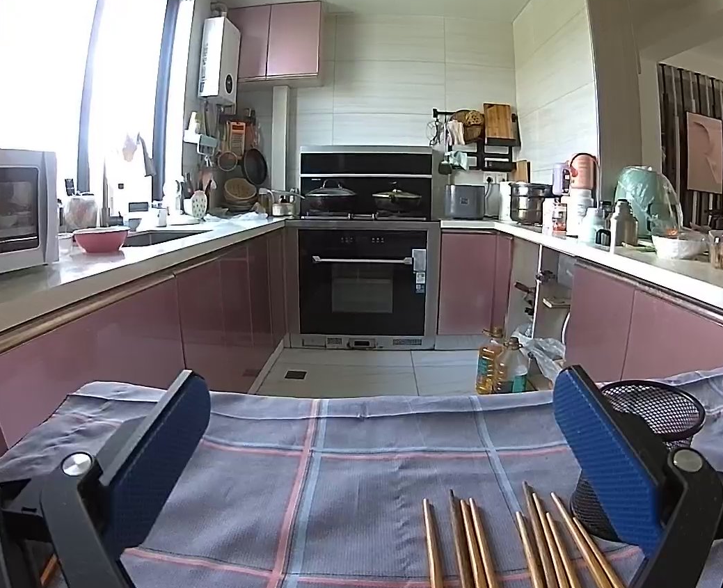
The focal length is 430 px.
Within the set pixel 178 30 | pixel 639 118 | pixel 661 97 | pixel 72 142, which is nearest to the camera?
pixel 72 142

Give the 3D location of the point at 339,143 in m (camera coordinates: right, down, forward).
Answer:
(-0.162, -1.050, 2.879)

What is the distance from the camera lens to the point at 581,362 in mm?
1340

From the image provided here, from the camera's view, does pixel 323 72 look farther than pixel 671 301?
Yes

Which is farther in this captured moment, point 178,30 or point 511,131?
point 511,131

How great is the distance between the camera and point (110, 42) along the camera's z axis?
59.30 inches

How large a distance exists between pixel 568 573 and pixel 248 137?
3.008 m

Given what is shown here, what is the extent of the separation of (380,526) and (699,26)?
3.465 m

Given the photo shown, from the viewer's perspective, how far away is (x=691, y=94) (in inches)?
103.09

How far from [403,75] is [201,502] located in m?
3.020

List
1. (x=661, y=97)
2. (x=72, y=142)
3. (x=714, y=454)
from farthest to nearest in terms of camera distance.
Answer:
(x=661, y=97) → (x=72, y=142) → (x=714, y=454)

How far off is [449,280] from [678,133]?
2480mm

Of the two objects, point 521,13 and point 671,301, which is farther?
point 521,13

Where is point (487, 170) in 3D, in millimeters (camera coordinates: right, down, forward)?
(887, -859, 2841)

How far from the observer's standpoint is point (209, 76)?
223.5cm

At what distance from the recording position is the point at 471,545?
10.11 inches

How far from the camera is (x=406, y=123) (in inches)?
111.24

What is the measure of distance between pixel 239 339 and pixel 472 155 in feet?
6.667

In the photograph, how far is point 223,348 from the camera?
61.21 inches

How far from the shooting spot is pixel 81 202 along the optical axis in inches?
49.56

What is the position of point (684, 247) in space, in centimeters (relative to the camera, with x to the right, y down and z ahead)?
(89.6, -10.7, 94.0)

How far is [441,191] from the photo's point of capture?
284.0cm

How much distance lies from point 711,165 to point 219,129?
4035 mm
